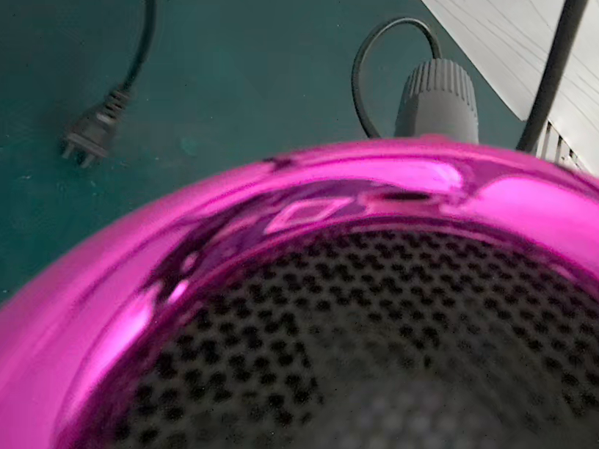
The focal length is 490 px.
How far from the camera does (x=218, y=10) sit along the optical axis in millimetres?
427

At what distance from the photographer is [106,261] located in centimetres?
7.6

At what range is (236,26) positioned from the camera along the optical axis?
43.3 cm

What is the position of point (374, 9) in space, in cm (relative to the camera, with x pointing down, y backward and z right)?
(-23.2, -54.1, 8.6)

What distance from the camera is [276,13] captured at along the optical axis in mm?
461

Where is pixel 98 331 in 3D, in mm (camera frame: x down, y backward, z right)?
(12, -72, -24)

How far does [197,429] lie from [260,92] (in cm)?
38.3

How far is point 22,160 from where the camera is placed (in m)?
0.327

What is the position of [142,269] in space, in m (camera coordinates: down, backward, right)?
(0.005, -0.074, -0.020)

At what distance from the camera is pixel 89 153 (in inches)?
13.57

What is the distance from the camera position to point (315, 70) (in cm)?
46.7

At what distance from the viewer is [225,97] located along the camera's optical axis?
0.409m

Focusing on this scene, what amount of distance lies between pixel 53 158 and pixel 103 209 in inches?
1.59

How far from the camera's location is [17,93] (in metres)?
0.335
